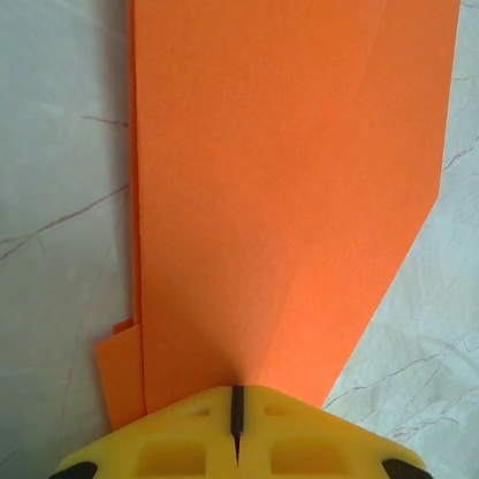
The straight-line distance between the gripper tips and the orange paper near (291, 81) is 2.6 inches.
